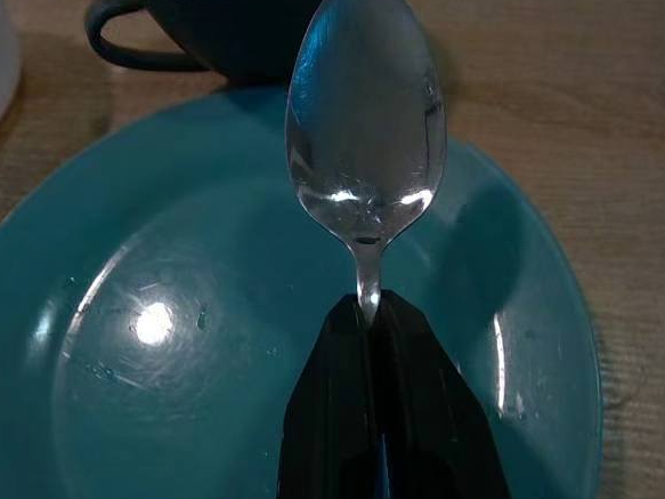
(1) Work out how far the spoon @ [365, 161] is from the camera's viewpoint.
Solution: 0.115 metres
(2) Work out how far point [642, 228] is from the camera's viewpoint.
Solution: 0.156 metres
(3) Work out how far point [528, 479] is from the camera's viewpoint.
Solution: 0.114 metres
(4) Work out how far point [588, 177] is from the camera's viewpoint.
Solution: 0.167 metres
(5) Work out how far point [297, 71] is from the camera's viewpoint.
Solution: 0.117 metres
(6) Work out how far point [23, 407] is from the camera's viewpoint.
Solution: 0.141 metres
